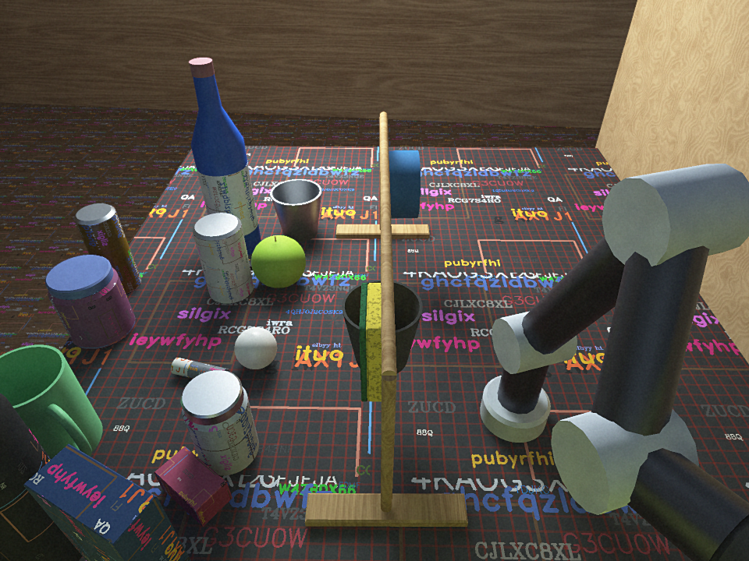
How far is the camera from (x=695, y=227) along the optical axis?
301mm

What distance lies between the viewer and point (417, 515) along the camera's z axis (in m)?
0.52

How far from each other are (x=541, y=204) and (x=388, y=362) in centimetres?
69.4

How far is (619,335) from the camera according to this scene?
1.066 ft

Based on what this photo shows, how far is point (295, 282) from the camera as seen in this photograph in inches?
30.97

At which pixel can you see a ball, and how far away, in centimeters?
(255, 348), 64.2 centimeters

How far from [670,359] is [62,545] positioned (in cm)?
52.1

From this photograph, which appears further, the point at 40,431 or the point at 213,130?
the point at 213,130

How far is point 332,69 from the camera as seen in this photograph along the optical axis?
9.899 feet

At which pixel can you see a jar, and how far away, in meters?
(220, 421), 0.503 meters

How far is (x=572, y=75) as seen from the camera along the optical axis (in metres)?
2.89

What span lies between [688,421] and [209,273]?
637mm

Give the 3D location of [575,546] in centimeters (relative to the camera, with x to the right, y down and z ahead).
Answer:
(19.4, 25.7, 50.4)

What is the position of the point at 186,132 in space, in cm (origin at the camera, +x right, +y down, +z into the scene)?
(-109.5, -86.3, 303.4)

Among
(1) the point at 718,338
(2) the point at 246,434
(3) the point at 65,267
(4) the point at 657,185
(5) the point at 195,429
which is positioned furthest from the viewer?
(1) the point at 718,338

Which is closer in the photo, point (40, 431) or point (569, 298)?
point (569, 298)

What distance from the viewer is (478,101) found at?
3038 millimetres

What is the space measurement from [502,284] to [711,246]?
1.615 ft

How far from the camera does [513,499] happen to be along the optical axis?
540 millimetres
